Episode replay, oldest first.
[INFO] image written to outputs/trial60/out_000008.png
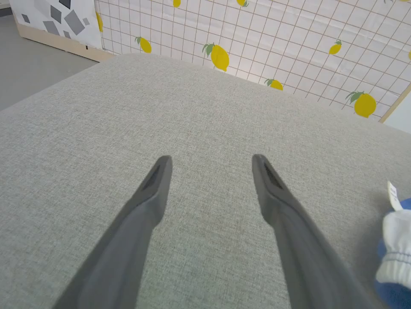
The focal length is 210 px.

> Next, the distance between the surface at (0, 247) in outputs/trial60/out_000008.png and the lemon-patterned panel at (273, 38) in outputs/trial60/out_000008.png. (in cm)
Roughly 83.7 centimeters.
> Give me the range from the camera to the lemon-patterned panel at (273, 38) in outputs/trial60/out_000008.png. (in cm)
Roughly 71.6 centimeters.
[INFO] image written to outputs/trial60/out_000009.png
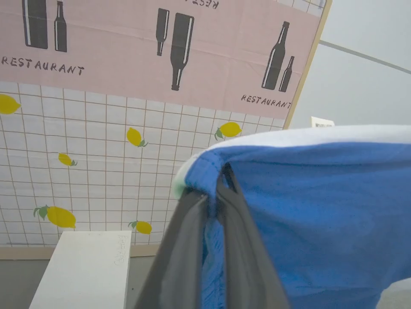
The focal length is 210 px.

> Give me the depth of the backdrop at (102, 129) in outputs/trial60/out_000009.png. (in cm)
Roughly 54.7 centimeters.
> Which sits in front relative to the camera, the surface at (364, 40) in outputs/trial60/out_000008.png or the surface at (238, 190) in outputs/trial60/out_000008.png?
The surface at (238, 190) in outputs/trial60/out_000008.png.
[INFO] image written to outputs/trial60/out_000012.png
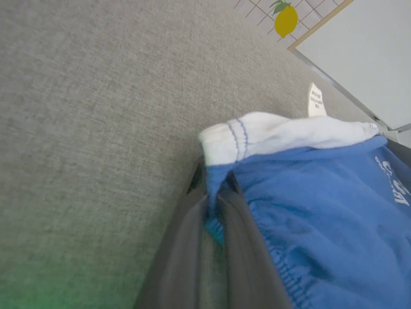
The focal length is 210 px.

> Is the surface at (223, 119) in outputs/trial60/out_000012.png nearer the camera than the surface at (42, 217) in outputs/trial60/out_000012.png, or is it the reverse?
The surface at (42, 217) in outputs/trial60/out_000012.png.
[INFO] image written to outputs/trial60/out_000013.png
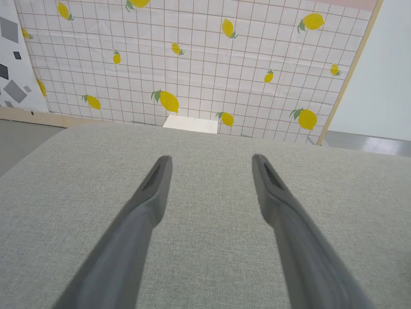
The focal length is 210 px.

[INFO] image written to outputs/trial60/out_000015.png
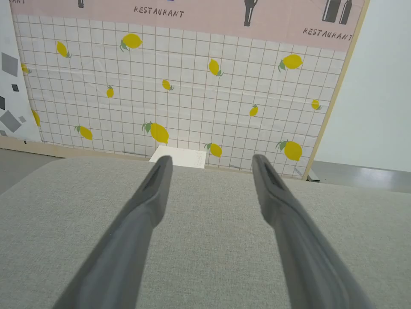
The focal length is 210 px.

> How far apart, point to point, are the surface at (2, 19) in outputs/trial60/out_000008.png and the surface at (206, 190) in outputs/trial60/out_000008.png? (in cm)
Roughly 190.8 centimeters.
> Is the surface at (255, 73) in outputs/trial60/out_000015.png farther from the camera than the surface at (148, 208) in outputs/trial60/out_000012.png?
Yep.
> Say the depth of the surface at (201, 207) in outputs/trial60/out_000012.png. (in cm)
Roughly 7.7 centimeters.
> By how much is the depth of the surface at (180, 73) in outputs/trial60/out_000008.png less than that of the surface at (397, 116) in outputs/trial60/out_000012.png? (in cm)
85.7 centimeters.
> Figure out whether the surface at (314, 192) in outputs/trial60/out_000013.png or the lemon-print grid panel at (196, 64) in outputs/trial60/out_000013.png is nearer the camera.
The surface at (314, 192) in outputs/trial60/out_000013.png.
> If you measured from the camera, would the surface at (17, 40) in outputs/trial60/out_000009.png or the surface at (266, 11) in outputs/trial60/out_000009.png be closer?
The surface at (17, 40) in outputs/trial60/out_000009.png.
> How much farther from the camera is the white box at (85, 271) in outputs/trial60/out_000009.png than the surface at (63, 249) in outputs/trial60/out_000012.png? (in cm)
50.9 centimeters.
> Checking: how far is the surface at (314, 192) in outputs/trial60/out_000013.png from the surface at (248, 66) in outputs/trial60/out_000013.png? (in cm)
Roughly 61.0 centimeters.
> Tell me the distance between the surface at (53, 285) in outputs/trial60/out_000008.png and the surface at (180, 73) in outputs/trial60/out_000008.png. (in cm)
Roughly 30.0 centimeters.
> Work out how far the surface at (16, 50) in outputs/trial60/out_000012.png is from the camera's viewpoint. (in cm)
Roughly 7.4 centimeters.
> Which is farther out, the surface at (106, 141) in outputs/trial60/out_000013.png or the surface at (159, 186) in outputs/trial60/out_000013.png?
The surface at (106, 141) in outputs/trial60/out_000013.png.
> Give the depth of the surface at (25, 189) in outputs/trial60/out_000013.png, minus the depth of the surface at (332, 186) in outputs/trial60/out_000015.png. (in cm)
-16.1 centimeters.
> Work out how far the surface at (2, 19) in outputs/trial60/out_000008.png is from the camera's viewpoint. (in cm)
Roughly 122.9 centimeters.
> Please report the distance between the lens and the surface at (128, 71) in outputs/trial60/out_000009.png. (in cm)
Roughly 49.9 centimeters.
